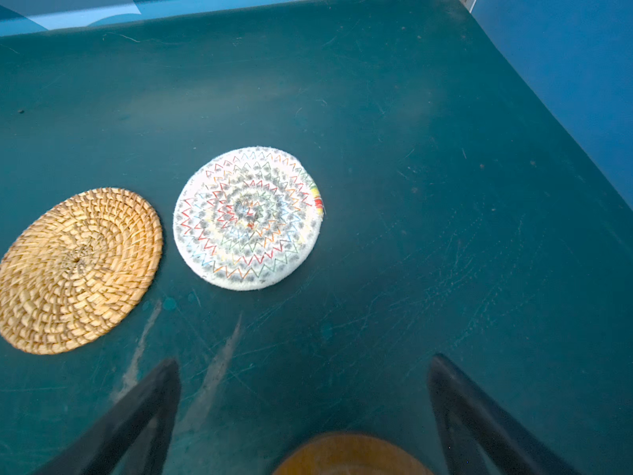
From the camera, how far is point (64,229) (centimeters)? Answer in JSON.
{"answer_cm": 17.7}
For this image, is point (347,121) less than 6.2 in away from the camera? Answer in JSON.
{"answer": false}
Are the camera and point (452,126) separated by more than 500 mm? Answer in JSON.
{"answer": false}
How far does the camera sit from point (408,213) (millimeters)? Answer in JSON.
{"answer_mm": 197}
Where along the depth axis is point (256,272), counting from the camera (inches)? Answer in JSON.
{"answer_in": 6.6}
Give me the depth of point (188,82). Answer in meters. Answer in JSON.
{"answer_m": 0.252}
